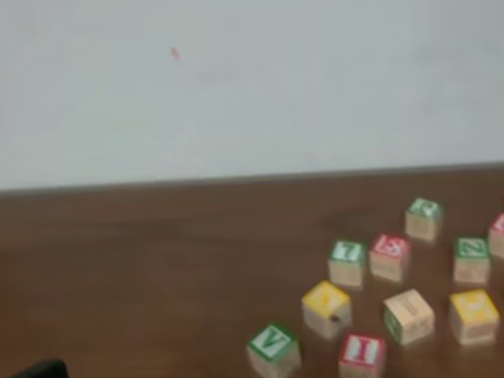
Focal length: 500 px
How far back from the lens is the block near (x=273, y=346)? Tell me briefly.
Roughly 39.0cm.

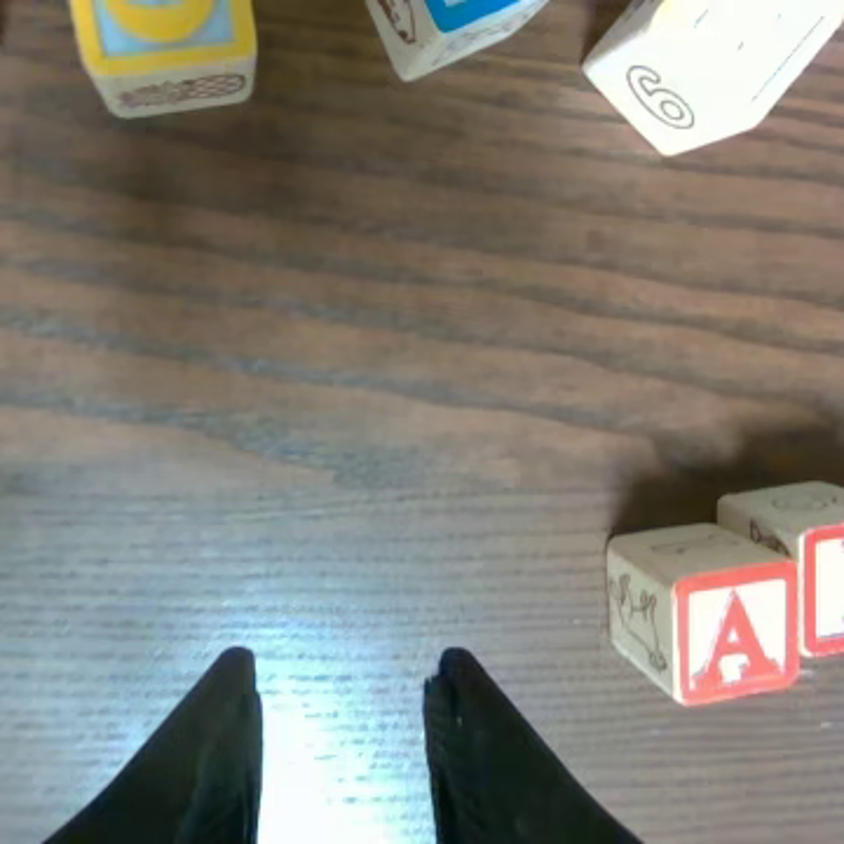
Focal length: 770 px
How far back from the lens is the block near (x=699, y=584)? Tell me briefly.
Roughly 16.0cm.

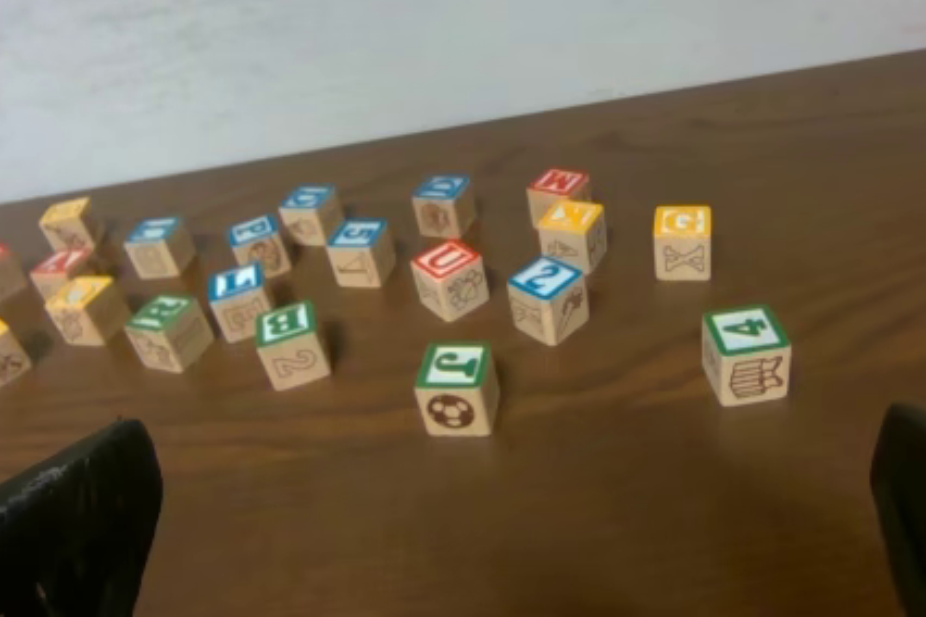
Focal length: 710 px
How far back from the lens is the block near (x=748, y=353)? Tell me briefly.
Roughly 29.8cm.

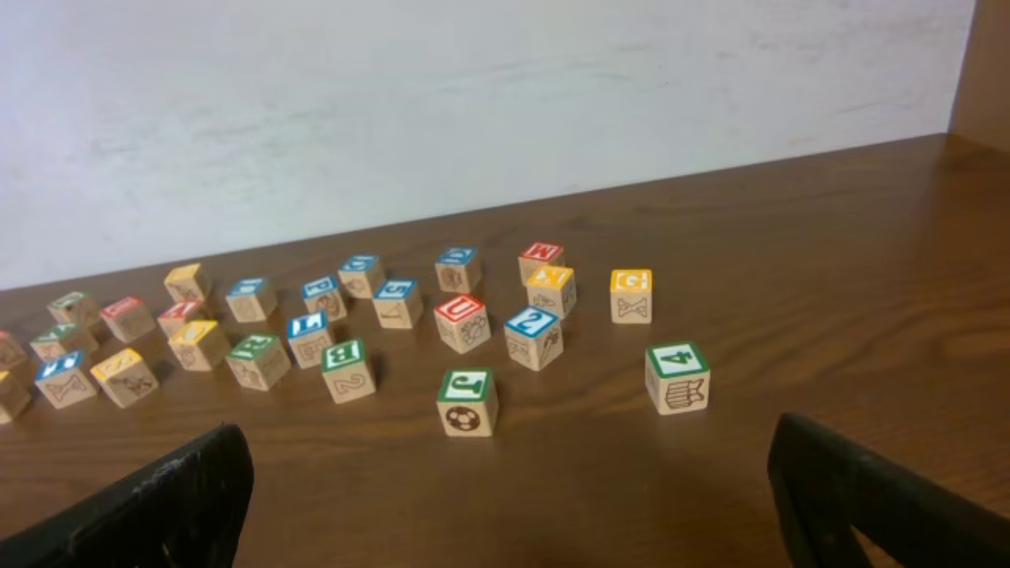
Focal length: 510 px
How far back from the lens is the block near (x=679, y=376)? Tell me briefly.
Roughly 29.7cm.

